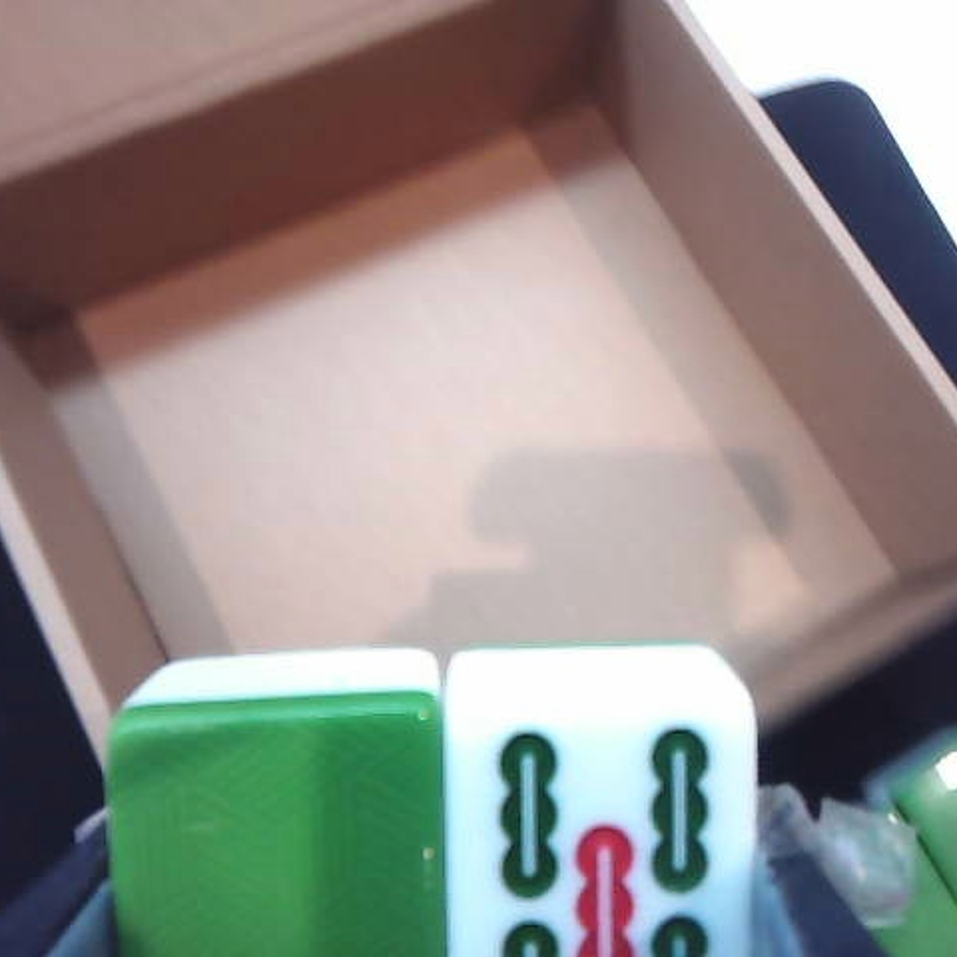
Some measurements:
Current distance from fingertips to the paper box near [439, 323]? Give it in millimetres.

198

